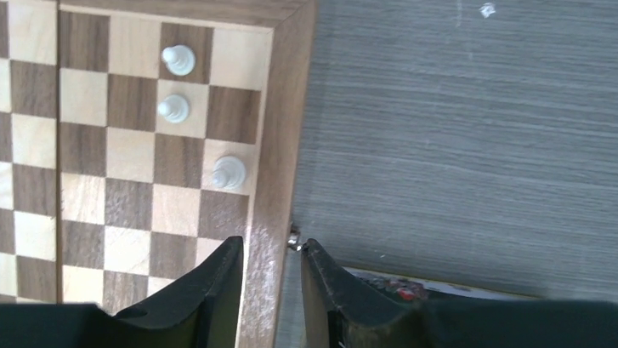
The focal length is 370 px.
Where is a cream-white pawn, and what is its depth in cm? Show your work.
Pixel: (177, 56)
Edges: (178, 45), (178, 75)
Size in pixels = 75 − 45 = 30 px
Real size ≈ 1.6 cm
Depth = focal length × real size / size in pixels = 370 × 1.6 / 30 = 19.7 cm
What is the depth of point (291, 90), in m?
0.208
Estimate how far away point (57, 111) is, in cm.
21.7
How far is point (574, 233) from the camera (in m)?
0.240
